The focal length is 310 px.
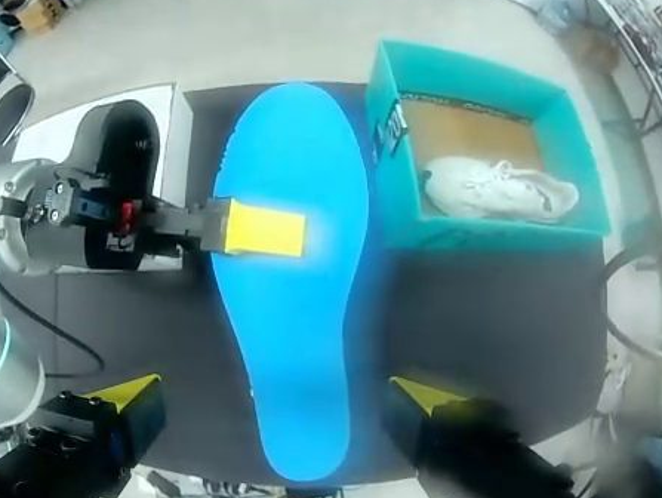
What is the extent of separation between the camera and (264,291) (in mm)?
166

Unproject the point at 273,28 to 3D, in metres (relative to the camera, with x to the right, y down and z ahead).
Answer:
(-0.273, -1.282, 1.467)

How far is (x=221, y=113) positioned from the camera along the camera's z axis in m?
0.504

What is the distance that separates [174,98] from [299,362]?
0.440 m

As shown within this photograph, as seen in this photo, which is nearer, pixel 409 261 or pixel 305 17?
pixel 409 261

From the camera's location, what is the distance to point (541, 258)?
1.701 feet

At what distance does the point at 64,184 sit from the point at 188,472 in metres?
0.511

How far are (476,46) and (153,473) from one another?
9.945ft

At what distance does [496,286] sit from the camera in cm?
49.8

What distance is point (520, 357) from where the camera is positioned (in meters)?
0.481

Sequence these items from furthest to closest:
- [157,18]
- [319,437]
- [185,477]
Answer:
[157,18]
[185,477]
[319,437]

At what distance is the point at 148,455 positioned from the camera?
0.385 meters

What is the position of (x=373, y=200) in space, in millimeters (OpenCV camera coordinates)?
(70, -77, 499)

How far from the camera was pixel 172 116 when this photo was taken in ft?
1.307

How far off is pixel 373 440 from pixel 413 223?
0.342 meters

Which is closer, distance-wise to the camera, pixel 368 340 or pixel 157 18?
pixel 368 340

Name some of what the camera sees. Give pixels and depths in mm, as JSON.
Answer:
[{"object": "insole", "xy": [292, 295], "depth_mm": 167}]

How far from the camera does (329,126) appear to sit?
17.5cm
